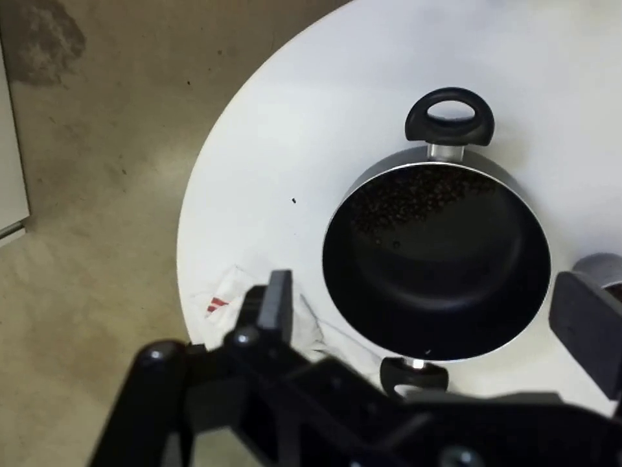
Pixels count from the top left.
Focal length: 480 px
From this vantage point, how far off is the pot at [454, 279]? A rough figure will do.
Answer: roughly 0.63 metres
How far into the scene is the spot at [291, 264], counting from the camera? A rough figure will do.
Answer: roughly 0.71 metres
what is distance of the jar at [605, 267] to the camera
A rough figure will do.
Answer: roughly 0.53 metres
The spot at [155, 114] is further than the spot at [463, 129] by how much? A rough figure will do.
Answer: roughly 1.07 metres
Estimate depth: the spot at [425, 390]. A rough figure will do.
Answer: roughly 0.59 metres
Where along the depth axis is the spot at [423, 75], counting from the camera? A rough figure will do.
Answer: roughly 0.54 metres
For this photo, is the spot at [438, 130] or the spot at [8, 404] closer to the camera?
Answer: the spot at [438, 130]
